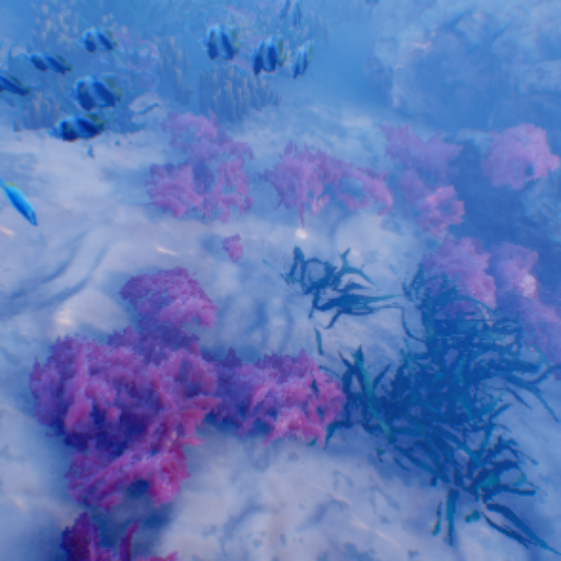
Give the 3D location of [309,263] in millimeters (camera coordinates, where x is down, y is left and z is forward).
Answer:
(-264, -460, 10025)

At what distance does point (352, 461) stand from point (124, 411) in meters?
2.86

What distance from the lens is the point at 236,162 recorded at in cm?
1055

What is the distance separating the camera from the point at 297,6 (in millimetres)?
10624

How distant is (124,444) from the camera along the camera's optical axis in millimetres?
5873

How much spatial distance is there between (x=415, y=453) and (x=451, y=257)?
3811mm

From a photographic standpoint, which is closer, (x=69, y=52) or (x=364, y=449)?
(x=364, y=449)

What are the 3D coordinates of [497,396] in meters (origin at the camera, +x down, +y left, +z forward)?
(1.69, -3.12, 8.75)

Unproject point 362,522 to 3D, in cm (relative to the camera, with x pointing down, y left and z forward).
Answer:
(270, -91, 670)

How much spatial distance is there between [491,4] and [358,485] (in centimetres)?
1152

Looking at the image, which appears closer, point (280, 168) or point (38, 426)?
point (38, 426)

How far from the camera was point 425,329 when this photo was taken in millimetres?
9328

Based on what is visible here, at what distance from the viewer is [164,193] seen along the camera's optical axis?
9.82m

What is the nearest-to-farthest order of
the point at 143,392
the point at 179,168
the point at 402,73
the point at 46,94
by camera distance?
the point at 143,392 → the point at 179,168 → the point at 46,94 → the point at 402,73

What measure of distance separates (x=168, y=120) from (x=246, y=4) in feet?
14.7

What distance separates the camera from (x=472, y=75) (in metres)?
13.4

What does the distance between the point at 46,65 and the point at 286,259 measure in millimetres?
4505

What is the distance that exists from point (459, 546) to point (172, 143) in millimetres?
8264

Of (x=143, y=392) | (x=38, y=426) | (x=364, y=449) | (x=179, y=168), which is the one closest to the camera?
(x=38, y=426)

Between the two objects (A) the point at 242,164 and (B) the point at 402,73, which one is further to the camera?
(B) the point at 402,73

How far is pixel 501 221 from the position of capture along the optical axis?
36.5ft

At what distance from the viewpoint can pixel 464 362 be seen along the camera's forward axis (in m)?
8.76

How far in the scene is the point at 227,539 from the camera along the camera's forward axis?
19.0 feet
